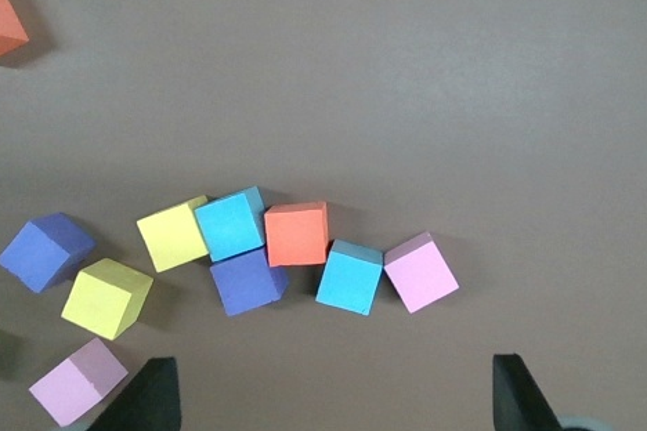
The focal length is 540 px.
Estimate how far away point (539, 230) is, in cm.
62.5
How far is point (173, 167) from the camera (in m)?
0.625
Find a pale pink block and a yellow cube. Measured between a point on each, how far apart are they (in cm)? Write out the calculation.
Pale pink block: at (87, 375), depth: about 58.9 cm
Yellow cube: at (109, 292), depth: about 57.7 cm
Offset across the image: about 10.1 cm
Depth offset = 58.9 - 57.7 = 1.2 cm
Distance = sqrt(offset across the image^2 + depth offset^2) = sqrt(10.1^2 + 1.2^2) = 10.2 cm
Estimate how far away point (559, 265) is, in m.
0.628
